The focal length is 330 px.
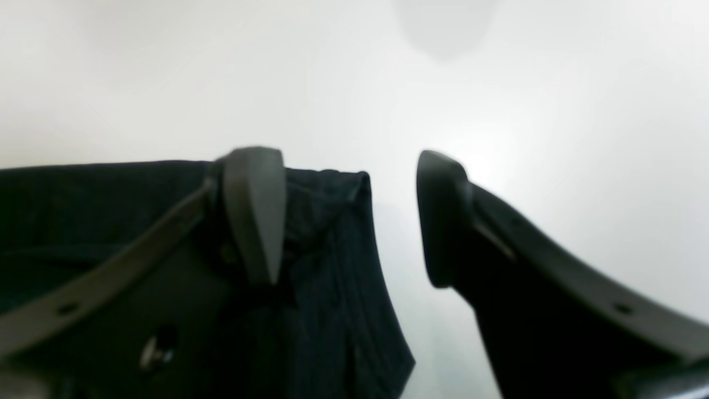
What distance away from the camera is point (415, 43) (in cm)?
22.6

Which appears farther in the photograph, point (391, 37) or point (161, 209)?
point (391, 37)

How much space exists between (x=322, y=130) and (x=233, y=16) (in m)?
0.10

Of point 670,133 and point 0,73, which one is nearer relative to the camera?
point 0,73

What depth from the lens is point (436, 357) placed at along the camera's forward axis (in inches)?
7.14

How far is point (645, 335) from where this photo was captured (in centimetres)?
4.7

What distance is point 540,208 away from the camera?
0.21 metres

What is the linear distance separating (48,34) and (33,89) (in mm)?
37

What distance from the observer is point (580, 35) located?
0.25m

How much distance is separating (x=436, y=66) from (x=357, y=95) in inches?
2.43

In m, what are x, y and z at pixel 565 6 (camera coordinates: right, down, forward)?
(0.167, -0.153, 0.257)

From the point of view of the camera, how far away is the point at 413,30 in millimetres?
228

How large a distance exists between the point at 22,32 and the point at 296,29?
16.1 cm

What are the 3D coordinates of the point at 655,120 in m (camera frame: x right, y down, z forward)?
(0.226, -0.059, 0.245)

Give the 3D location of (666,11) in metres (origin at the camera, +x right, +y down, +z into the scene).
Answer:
(0.266, -0.160, 0.275)

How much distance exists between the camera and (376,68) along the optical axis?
21.6cm

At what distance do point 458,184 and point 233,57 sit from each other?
17.9cm

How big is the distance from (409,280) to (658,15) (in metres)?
0.31

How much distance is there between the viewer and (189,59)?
0.647 feet

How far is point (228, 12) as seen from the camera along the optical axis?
0.686 feet
